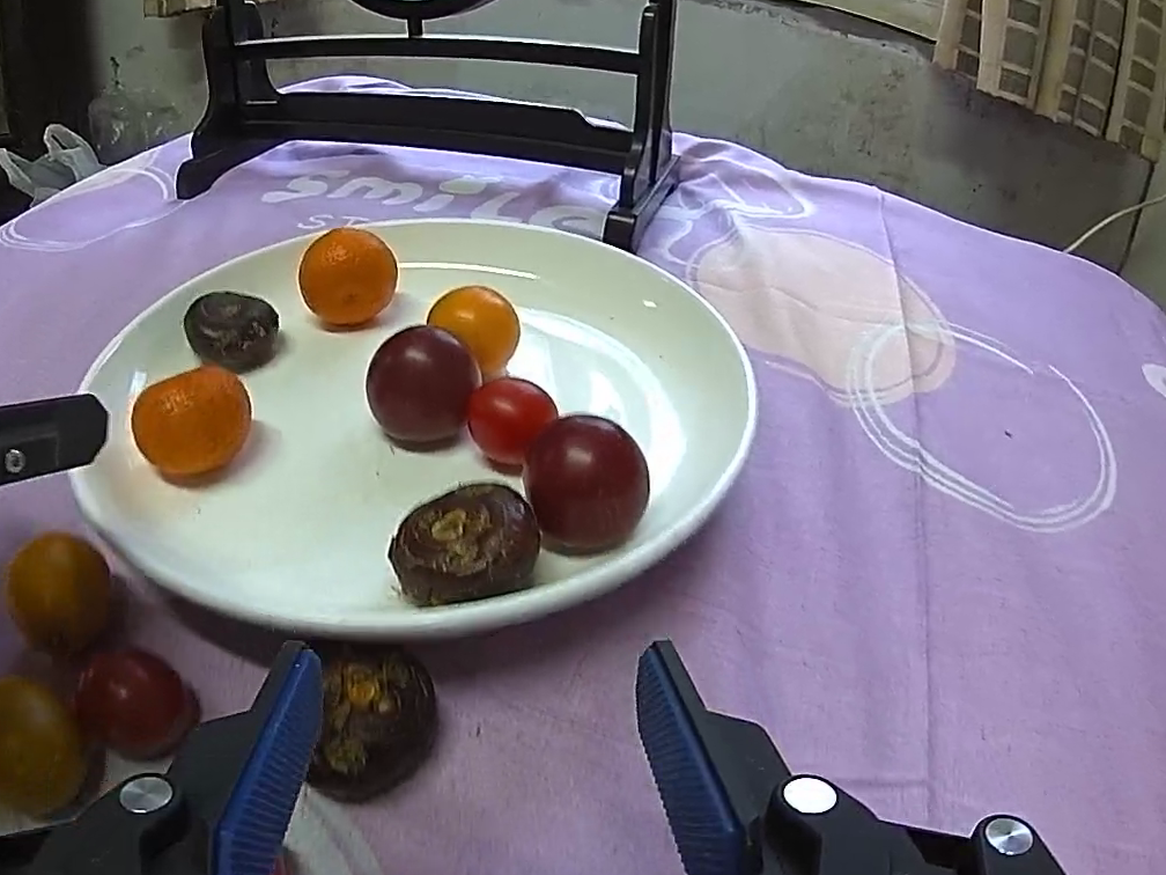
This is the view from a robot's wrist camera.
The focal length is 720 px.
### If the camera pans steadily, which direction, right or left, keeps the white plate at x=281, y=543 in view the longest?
Left

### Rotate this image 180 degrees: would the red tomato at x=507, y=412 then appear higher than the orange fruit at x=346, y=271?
Yes

